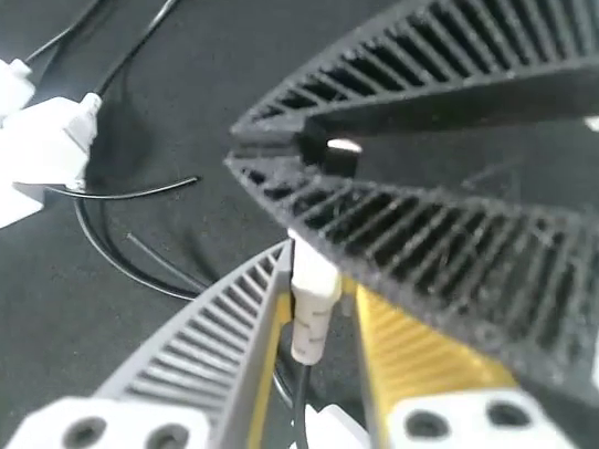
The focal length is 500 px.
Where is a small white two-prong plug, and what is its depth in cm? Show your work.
Position in the image: (307, 319)
Opposite edges: (293, 297), (339, 297)
Span in pixels = 339 − 293 = 46 px
Physical span ≈ 1.1 cm
Depth = focal length × physical span ÷ span in pixels = 500 × 1.1 ÷ 46 = 12.0 cm
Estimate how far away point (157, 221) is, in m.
0.313
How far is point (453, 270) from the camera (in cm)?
8.3
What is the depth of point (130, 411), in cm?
7.2
